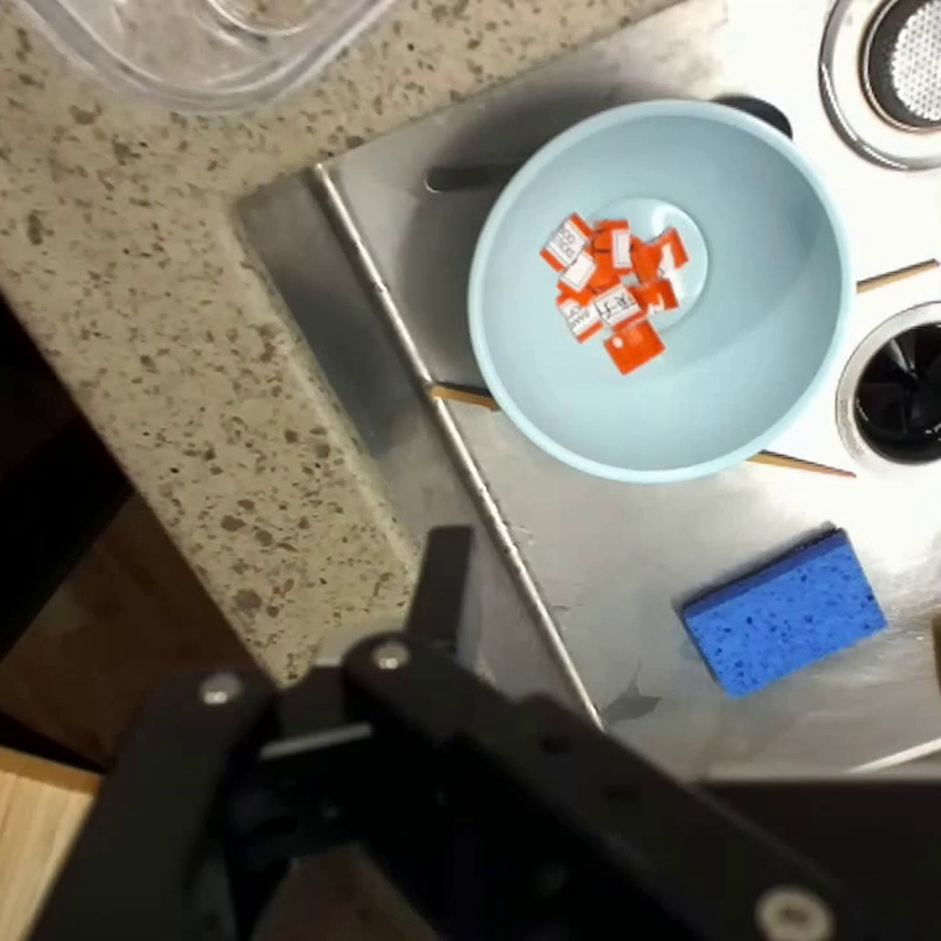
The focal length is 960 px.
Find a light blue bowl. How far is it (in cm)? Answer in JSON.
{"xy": [754, 301], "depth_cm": 50.1}
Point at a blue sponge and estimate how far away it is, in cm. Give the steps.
Position in the image: (784, 610)
Endpoints: (701, 656), (865, 574)
Size in the image = √((865 − 701)² + (656 − 574)²) = 183 px
Physical size ≈ 11.6 cm
Distance from the camera = focal length × physical size ÷ size in the image = 960 × 11.6 ÷ 183 = 60.9 cm
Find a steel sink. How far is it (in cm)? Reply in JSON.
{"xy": [624, 711], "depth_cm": 65.0}
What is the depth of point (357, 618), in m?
0.42
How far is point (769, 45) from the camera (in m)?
0.48
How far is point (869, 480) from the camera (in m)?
0.59
